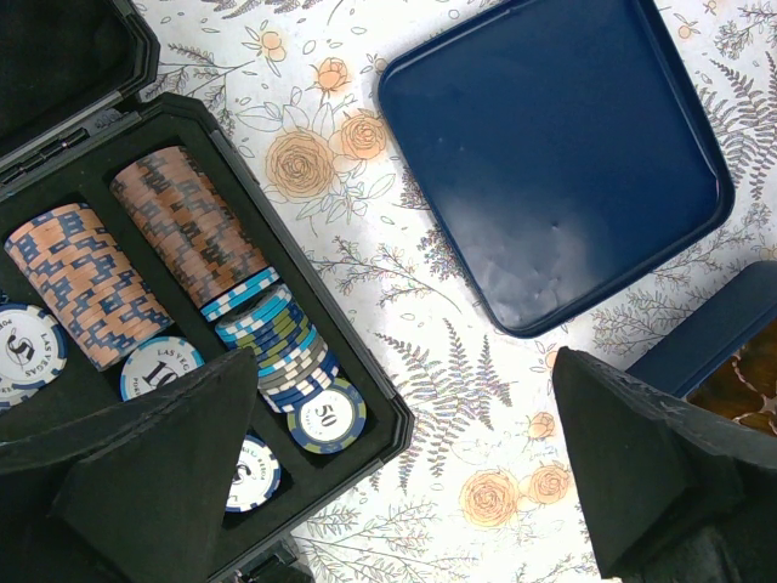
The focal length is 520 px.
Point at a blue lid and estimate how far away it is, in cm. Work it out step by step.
Pixel: (543, 108)
Edge pixels: (435, 213), (690, 81)
Size in pixels = sqrt((690 - 435)^2 + (213 - 81)^2) = 287 px
Actual size: about 18.9 cm
Depth = focal length * actual size / size in pixels = 520 * 18.9 / 287 = 34.2 cm
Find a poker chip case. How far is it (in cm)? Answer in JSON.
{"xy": [17, 146], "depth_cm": 23.1}
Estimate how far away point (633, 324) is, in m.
0.345
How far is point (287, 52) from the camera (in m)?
0.298
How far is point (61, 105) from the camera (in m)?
0.236
